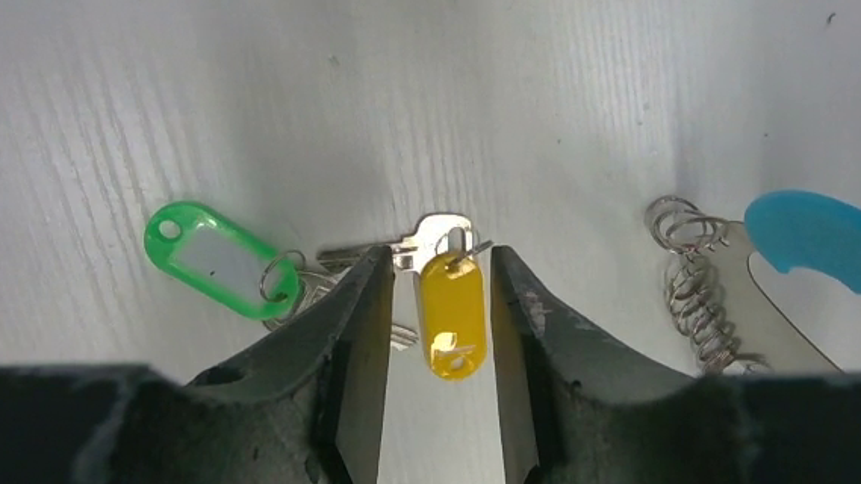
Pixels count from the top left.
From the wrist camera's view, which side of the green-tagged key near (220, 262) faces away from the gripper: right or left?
left
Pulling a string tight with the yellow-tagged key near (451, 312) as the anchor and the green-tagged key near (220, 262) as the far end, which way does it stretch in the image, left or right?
left
